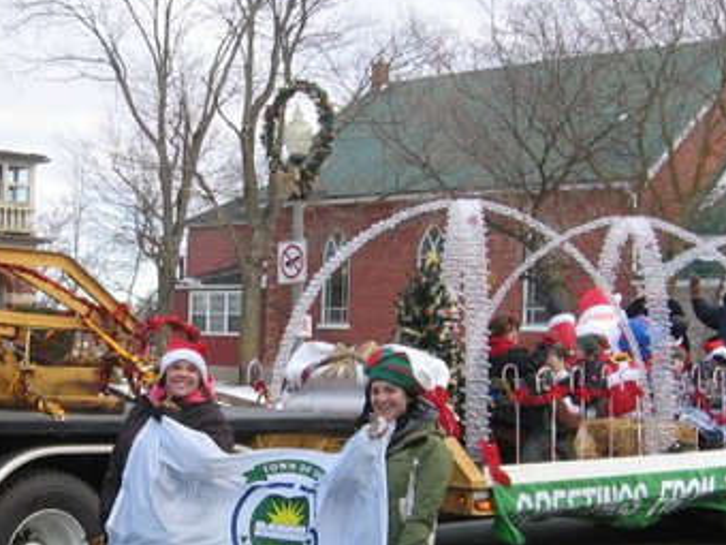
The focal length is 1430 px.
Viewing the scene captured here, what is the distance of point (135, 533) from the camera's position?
6.00 metres

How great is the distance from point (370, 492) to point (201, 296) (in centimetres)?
4473

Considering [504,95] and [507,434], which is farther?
[504,95]

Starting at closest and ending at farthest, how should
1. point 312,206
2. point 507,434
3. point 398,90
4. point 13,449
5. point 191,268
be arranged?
point 13,449
point 507,434
point 398,90
point 312,206
point 191,268

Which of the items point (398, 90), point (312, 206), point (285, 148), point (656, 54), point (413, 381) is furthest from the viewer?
point (312, 206)

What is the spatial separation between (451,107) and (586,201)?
3687 millimetres

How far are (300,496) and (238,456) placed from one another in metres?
0.36

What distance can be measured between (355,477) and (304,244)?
9068mm

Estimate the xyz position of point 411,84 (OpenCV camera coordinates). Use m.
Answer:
(1.17, -4.66, 35.80)

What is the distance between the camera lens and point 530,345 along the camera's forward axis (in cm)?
3671

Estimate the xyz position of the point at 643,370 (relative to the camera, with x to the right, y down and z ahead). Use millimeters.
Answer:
(2455, 866, 12817)

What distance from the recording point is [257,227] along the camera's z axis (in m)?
38.7

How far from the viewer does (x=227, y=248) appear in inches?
1998

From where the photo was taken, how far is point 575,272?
33.3m

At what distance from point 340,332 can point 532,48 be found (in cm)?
1626

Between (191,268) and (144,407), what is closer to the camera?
(144,407)

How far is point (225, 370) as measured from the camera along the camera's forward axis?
154 feet

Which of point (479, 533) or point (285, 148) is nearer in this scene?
point (479, 533)

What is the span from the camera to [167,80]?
3844cm

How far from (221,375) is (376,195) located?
9.14 metres

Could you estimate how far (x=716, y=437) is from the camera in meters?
13.5

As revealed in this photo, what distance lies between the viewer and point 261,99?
37.7 m

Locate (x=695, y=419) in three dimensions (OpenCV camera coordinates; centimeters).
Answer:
(300, 134, 1328)
